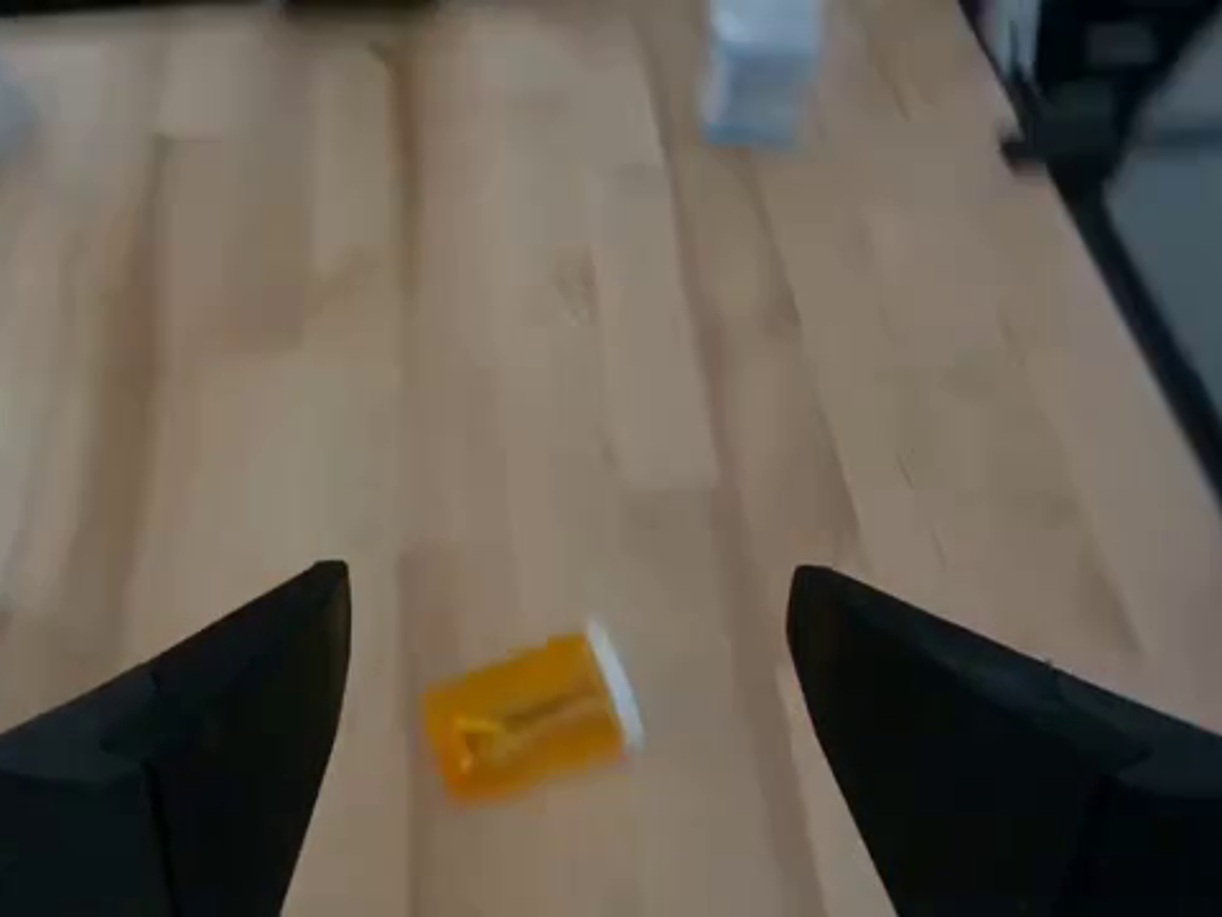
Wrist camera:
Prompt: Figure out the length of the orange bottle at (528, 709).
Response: About 2.8 inches

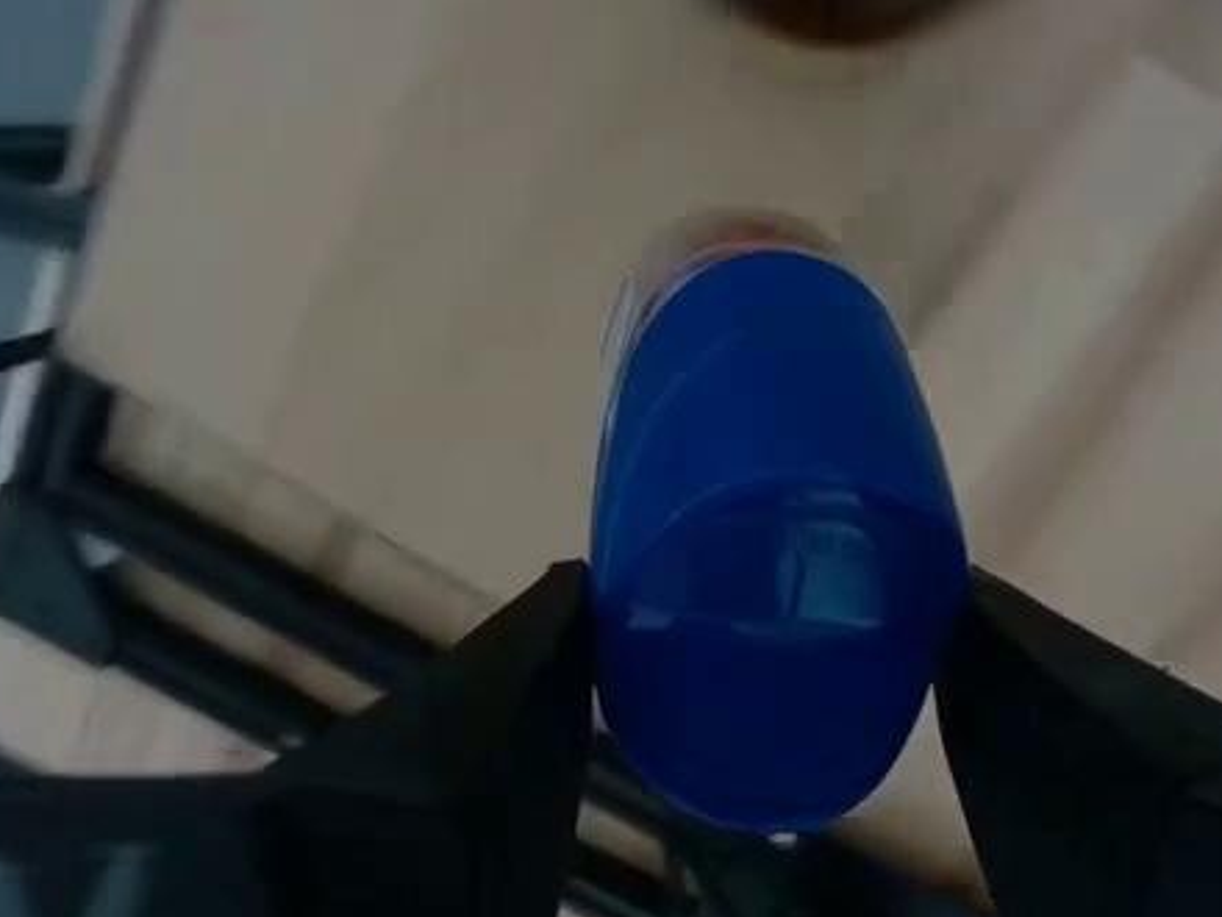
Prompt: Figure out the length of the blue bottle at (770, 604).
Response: About 2.6 inches

